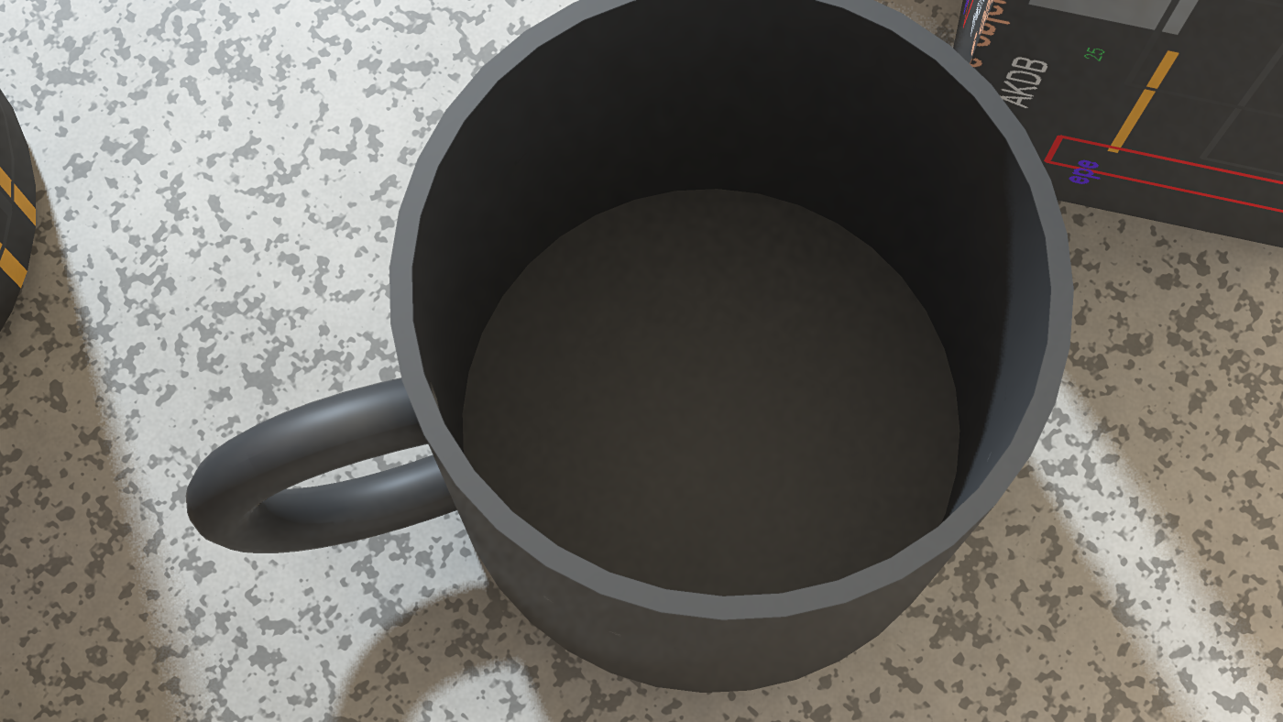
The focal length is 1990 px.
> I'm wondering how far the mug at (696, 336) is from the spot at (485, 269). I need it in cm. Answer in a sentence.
The segment joining the spot at (485, 269) and the mug at (696, 336) has a length of 4.2 cm.
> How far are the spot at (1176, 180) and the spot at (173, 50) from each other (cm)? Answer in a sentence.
The distance separating the spot at (1176, 180) and the spot at (173, 50) is roughly 18.0 cm.
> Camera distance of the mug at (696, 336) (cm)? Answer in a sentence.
From the viewpoint of this photo, the mug at (696, 336) is 34.6 cm away.
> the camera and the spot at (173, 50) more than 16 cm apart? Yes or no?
yes
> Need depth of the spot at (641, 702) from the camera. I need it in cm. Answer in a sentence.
From the lens, the spot at (641, 702) is about 33.3 cm away.
